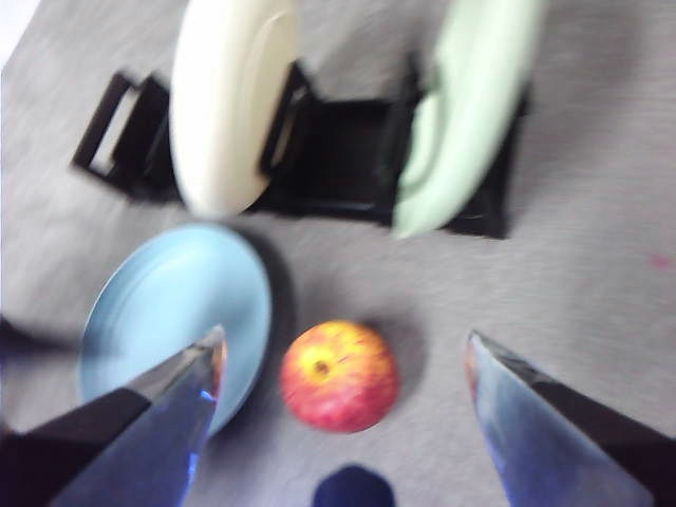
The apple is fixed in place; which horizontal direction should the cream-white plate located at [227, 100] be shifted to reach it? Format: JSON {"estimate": "right"}
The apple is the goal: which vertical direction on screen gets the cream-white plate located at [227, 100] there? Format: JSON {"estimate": "down"}
